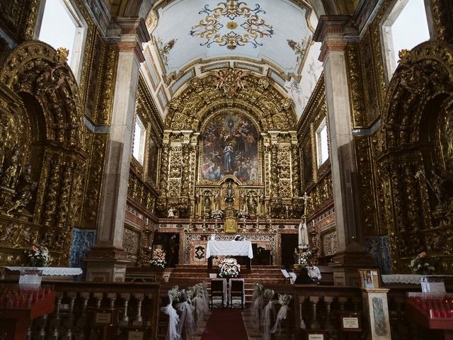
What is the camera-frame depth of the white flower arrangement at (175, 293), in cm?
637.1
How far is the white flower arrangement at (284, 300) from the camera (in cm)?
570.1
